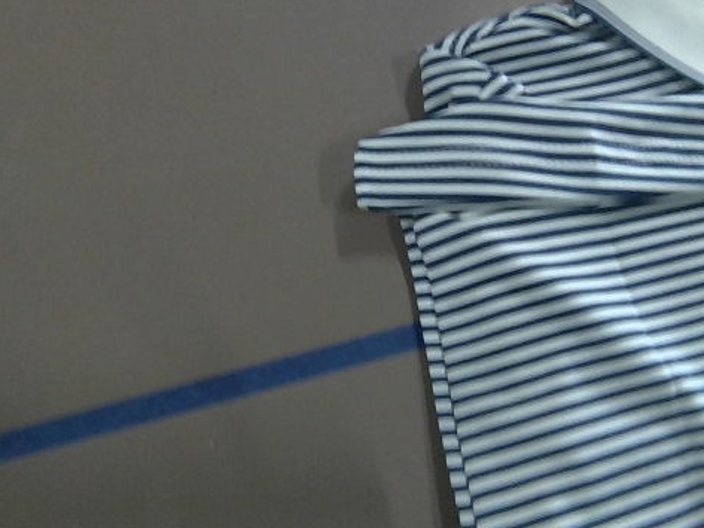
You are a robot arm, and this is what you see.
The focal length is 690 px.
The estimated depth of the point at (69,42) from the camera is 11 in.
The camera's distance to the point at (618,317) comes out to 10 in.
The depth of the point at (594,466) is 9 in.
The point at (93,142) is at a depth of 11 in.
